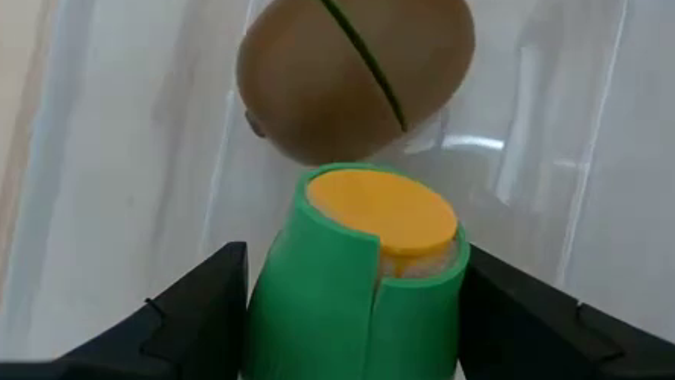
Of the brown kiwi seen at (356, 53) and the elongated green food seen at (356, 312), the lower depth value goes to the elongated green food.
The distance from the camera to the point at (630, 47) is 15.8 centimeters.
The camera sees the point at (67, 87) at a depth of 18.2 centimeters.
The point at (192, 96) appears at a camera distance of 17.6 centimeters.
